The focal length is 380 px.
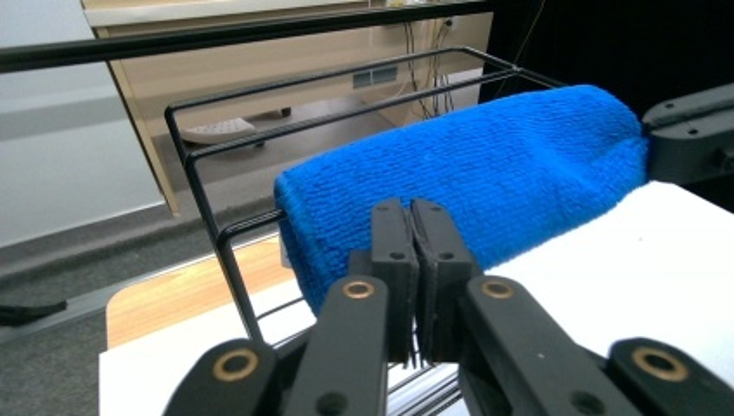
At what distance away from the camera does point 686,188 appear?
123.2 cm

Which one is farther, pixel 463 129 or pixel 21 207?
pixel 21 207

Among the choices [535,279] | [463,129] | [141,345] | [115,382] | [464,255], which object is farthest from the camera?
[535,279]

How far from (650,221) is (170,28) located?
4.068ft

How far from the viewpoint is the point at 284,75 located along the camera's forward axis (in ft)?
4.56

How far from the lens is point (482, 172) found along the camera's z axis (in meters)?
0.14

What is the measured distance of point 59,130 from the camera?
3.559 feet

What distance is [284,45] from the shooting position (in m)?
1.33

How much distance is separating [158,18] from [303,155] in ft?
2.79

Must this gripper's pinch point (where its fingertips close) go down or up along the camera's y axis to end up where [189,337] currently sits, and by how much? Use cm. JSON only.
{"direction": "down", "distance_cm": 12.1}

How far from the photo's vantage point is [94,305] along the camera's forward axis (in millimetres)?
1122

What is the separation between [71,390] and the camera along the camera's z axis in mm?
929

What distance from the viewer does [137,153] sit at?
1.24 metres

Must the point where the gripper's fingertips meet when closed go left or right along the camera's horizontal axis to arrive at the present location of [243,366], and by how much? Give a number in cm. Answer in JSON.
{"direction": "left", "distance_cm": 2.9}

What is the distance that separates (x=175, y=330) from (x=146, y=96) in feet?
3.50

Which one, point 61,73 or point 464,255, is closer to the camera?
point 464,255

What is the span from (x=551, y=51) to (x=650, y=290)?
4.171 ft

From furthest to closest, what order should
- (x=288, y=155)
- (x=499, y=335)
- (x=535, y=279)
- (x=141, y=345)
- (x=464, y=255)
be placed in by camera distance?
(x=288, y=155), (x=535, y=279), (x=141, y=345), (x=464, y=255), (x=499, y=335)

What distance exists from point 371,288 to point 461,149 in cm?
8.9

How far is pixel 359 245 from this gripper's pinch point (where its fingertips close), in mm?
15

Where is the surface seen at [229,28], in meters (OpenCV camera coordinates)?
(-0.332, -0.432, 0.898)

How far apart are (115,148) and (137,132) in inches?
3.29

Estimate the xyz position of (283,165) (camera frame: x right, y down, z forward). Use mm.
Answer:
(-388, -196, 1725)

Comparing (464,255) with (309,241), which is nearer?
(464,255)

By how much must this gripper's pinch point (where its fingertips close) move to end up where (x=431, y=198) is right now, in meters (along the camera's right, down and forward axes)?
(0.013, -0.011, 0.019)

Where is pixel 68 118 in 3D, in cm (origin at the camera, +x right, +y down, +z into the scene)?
(-86.7, -26.0, 107.9)

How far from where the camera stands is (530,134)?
0.486 ft
